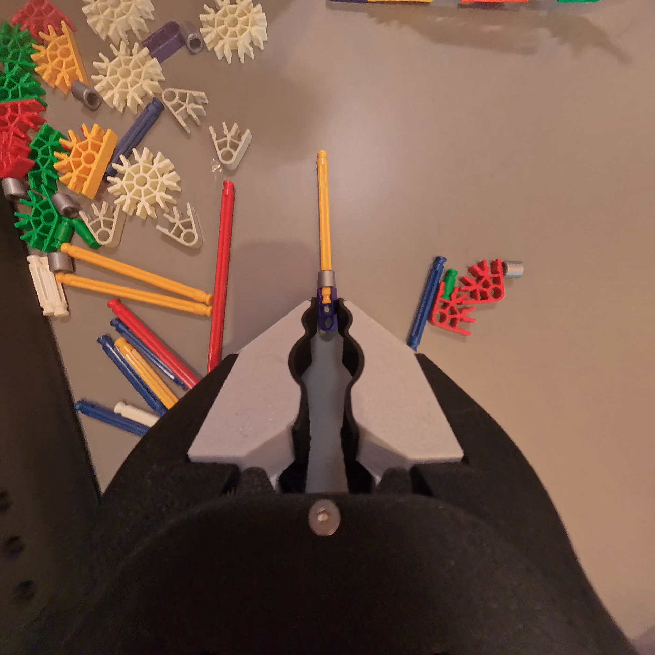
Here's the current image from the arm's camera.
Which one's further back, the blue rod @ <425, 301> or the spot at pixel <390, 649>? The blue rod @ <425, 301>.
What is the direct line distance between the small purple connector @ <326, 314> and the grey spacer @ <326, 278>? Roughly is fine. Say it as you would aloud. Nineteen millimetres.
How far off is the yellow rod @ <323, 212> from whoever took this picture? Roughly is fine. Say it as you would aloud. One hundred fifty-three millimetres.
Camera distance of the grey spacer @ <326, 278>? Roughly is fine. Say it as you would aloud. One hundred forty-seven millimetres.
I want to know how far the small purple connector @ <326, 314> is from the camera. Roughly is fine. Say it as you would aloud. One hundred forty-eight millimetres.
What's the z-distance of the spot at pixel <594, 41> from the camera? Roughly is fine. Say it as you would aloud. One hundred sixty-one millimetres.
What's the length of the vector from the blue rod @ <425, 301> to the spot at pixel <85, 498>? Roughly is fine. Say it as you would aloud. Two hundred seven millimetres.
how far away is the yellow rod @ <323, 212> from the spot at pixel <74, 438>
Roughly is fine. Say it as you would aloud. One hundred eighty-one millimetres.
